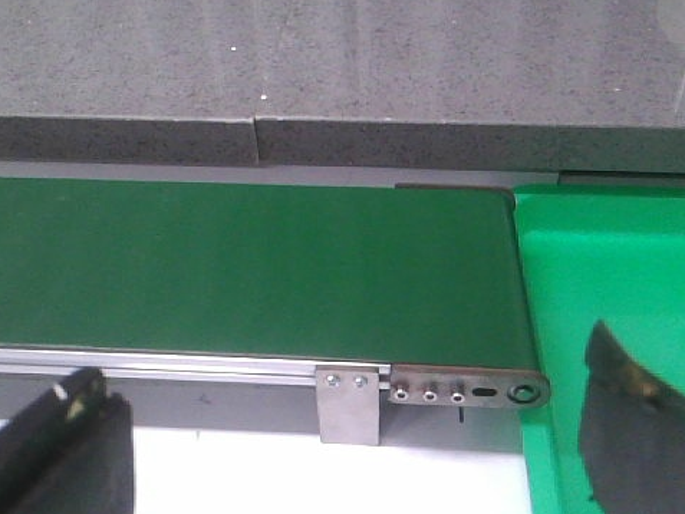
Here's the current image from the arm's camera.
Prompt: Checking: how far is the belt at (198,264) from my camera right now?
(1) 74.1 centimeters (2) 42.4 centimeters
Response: (2)

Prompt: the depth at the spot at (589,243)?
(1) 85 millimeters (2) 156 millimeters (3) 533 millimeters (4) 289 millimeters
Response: (3)

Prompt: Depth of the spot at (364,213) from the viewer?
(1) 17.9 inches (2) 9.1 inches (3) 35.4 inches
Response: (1)

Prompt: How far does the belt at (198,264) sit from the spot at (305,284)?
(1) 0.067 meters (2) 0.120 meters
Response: (1)

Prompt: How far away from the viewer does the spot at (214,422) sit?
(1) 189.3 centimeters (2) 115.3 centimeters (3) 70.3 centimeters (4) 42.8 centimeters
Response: (4)

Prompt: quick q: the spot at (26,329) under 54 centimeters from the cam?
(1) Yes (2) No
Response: (1)

